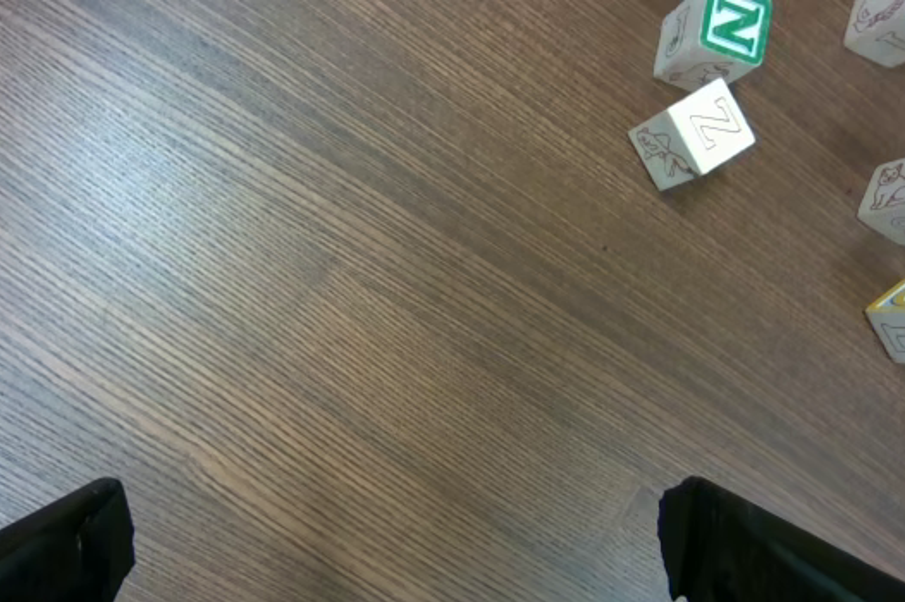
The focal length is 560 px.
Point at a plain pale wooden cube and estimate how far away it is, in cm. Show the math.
Pixel: (697, 135)
Opposite edges: (674, 105), (711, 170)
Apparent size = sqrt((711 - 674)^2 + (170 - 105)^2) = 75 px
Physical size: about 3.0 cm
Depth = focal length * physical size / apparent size = 560 * 3.0 / 75 = 22.4 cm
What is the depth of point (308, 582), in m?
0.218
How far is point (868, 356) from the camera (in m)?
0.270
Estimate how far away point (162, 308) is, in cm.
21.3
